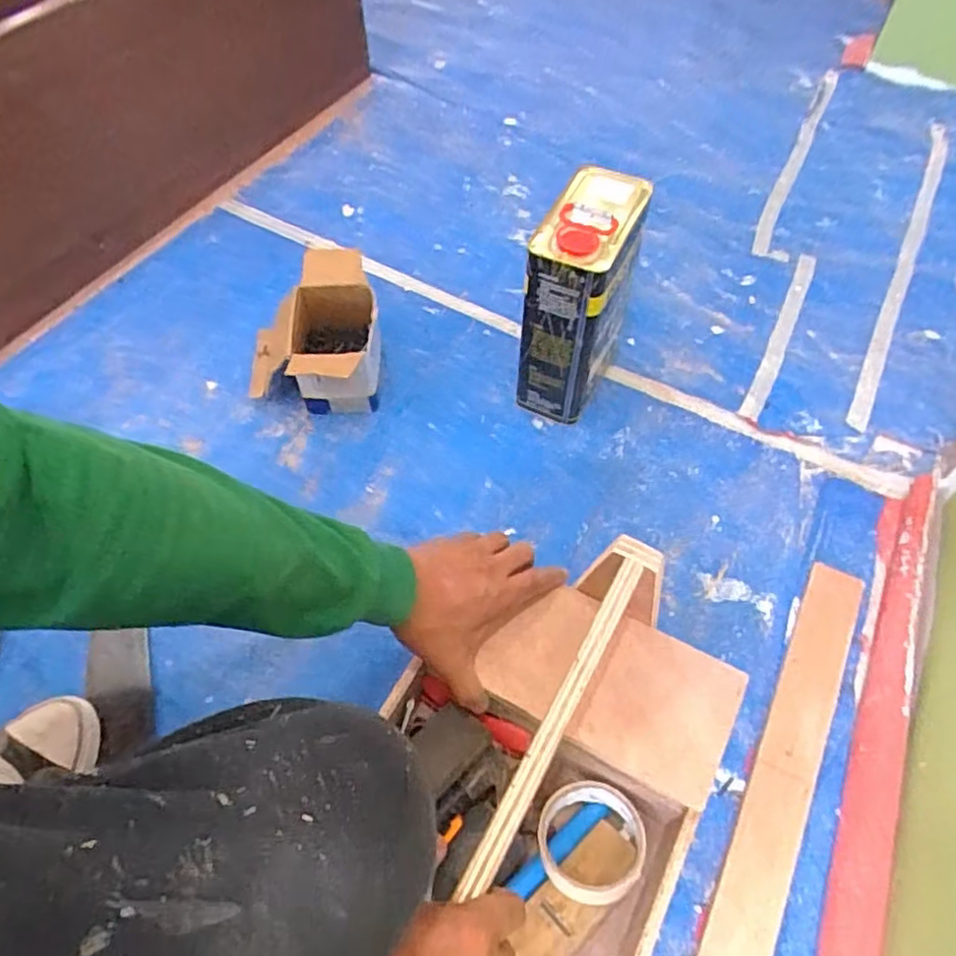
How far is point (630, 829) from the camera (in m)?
0.546
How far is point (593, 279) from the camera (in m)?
0.746
